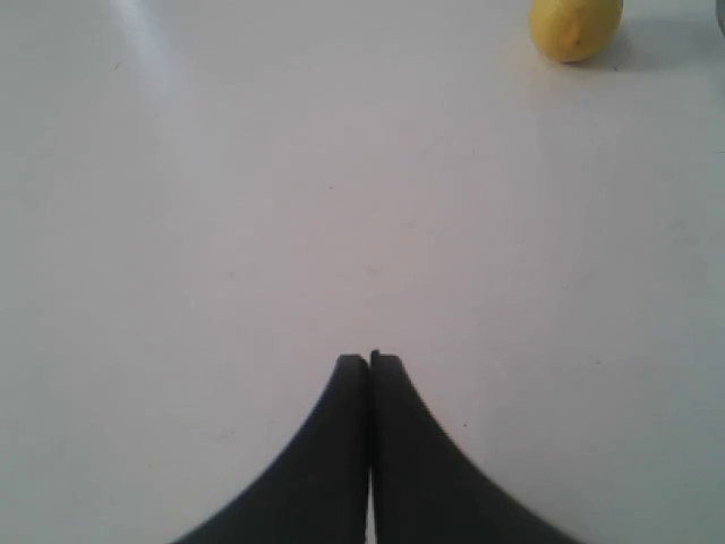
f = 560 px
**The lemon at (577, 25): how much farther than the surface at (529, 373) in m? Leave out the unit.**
0.109

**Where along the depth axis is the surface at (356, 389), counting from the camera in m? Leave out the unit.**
0.099

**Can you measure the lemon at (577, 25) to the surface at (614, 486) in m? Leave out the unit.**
0.262

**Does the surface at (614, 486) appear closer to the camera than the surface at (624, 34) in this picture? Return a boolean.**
True

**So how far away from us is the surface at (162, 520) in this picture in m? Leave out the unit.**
0.206

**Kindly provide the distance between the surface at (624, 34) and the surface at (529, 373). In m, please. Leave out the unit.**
0.281

